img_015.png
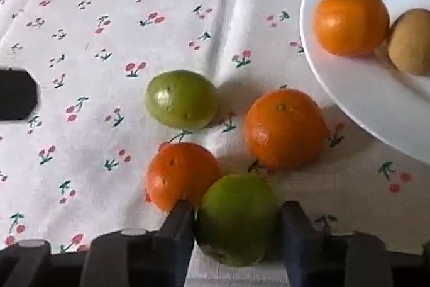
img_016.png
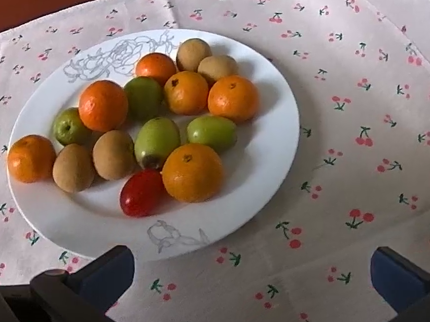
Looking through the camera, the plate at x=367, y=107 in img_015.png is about 17.7 centimetres away.
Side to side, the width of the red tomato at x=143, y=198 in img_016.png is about 2.7 centimetres.
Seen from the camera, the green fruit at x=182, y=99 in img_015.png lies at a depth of 20.5 centimetres.
